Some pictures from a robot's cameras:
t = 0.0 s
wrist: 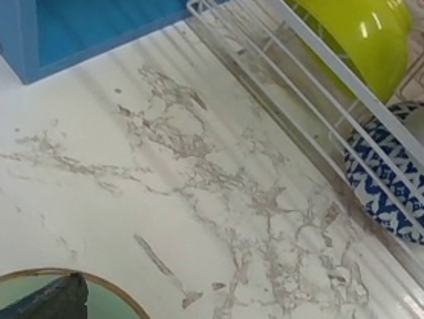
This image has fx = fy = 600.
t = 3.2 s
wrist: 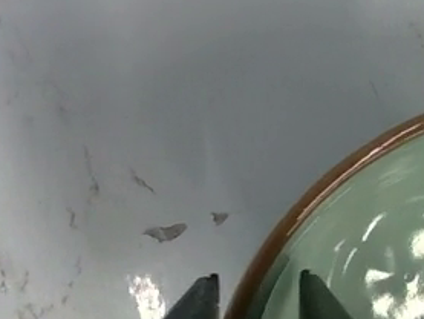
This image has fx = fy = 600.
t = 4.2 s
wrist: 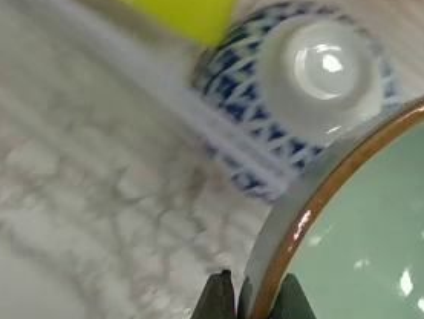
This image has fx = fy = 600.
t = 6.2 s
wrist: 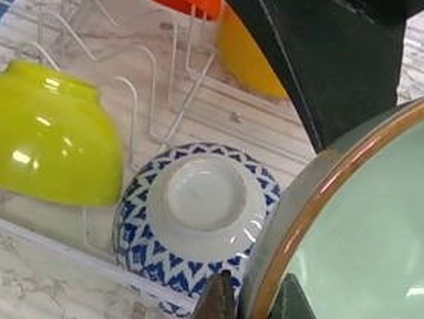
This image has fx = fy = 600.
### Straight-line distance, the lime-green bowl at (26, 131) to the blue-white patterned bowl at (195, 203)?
10cm

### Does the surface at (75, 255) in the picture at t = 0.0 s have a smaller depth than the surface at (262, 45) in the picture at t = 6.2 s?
No

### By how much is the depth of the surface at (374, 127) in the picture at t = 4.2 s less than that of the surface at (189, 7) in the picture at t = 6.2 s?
34cm

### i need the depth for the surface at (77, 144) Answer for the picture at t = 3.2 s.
16cm

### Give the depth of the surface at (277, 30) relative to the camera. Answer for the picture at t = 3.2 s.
16cm

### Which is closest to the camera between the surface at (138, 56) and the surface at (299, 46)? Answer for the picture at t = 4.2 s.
The surface at (299, 46)

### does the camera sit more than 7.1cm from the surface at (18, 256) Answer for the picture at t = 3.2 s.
Yes

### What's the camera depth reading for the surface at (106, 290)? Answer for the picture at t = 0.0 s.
32cm

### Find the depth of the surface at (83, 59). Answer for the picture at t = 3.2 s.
16cm

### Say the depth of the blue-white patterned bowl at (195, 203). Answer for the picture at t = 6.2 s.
34cm

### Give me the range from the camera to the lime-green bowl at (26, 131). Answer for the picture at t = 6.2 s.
32cm

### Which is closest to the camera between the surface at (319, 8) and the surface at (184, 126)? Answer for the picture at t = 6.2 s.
The surface at (319, 8)

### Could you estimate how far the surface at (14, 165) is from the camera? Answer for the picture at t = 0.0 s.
42cm

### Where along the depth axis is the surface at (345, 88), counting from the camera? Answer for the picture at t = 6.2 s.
19cm

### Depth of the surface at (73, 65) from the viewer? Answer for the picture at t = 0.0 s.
47cm

